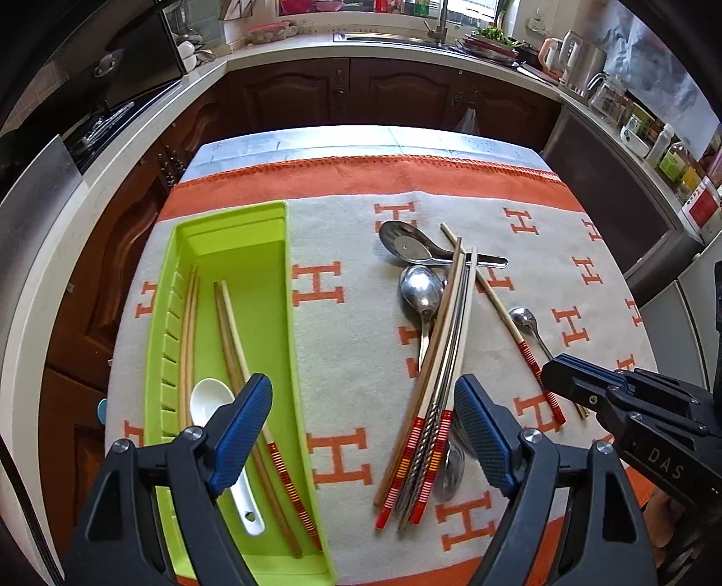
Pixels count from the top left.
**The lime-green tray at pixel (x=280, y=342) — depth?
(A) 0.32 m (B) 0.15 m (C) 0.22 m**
C

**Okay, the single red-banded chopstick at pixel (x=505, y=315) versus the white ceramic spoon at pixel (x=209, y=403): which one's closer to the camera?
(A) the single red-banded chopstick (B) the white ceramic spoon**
B

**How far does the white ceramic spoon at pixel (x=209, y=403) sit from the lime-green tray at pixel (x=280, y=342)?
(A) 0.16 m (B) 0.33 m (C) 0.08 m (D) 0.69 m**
C

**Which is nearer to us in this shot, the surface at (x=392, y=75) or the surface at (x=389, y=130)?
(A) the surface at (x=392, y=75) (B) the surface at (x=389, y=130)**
B

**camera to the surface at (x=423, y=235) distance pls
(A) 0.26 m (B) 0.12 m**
A

